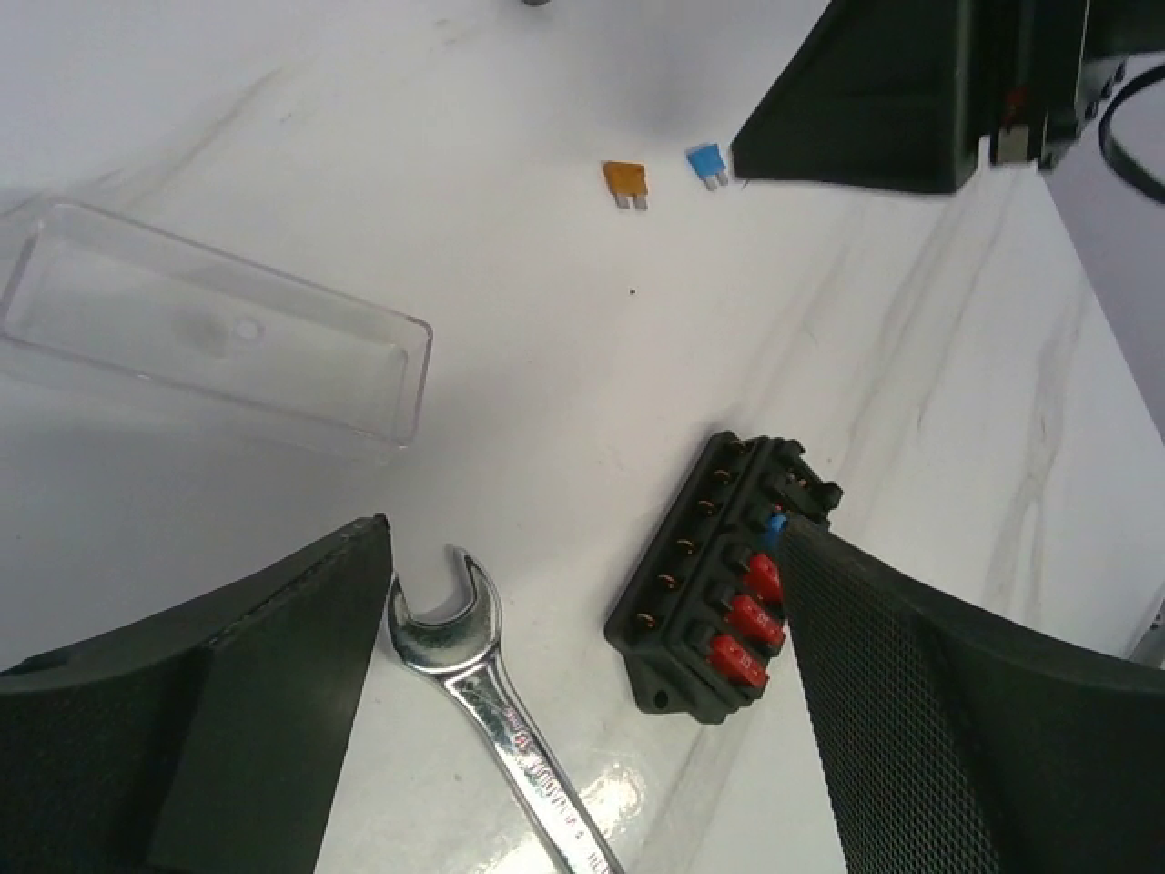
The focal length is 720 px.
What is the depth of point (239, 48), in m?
0.212
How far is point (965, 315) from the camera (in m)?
0.415
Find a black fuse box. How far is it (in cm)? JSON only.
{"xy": [698, 618], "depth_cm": 21.7}
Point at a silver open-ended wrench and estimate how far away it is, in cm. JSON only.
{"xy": [455, 654], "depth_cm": 19.4}
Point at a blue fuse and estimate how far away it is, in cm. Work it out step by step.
Pixel: (705, 159)
Opposite edges: (700, 147), (717, 187)
Apparent span = √((717 - 700)² + (187 - 147)²) = 43 px
Real span ≈ 1.9 cm
Distance = focal length × real span / apparent span = 720 × 1.9 / 43 = 31.8 cm
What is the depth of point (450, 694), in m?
0.194
